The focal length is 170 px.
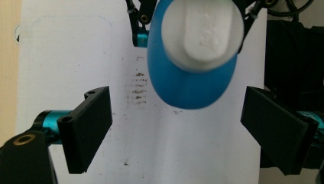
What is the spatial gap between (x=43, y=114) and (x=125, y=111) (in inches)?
10.24

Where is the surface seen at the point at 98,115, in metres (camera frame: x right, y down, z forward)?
(-0.034, 0.013, 0.089)

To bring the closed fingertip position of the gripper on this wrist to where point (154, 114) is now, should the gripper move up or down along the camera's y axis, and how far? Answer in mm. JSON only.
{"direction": "down", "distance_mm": 37}

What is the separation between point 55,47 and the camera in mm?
347

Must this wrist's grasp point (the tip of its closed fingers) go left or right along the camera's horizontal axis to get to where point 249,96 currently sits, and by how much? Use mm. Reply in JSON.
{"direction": "right", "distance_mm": 43}

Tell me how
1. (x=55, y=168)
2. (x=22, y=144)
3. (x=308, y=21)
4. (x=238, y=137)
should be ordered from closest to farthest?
(x=22, y=144) → (x=238, y=137) → (x=55, y=168) → (x=308, y=21)

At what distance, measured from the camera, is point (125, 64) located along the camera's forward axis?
33.5cm

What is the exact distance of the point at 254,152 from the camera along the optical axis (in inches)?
12.38

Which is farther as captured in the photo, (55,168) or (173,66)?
(55,168)

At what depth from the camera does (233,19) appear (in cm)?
6.7

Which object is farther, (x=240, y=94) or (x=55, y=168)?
(x=55, y=168)

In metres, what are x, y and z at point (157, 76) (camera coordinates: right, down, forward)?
(-0.002, -0.009, 0.094)

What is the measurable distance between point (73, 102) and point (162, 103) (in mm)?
187

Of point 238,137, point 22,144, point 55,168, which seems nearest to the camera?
point 22,144

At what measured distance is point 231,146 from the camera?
0.32 m

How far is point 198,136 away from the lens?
12.70 inches

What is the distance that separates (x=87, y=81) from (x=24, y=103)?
0.15 metres

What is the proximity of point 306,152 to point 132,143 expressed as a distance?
0.994 ft

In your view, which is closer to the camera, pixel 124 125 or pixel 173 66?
pixel 173 66

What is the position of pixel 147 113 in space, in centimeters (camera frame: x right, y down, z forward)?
(-3.0, 4.3, 33.1)

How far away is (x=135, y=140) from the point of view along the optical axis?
33.2 cm

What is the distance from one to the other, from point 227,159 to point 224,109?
96mm

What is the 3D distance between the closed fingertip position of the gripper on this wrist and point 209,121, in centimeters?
22.9

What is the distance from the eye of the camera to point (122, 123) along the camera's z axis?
335mm

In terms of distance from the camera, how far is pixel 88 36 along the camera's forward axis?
0.34 metres

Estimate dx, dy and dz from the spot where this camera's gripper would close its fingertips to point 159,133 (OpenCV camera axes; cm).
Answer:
(-1.5, 7.5, 21.5)

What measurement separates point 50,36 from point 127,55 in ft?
0.57
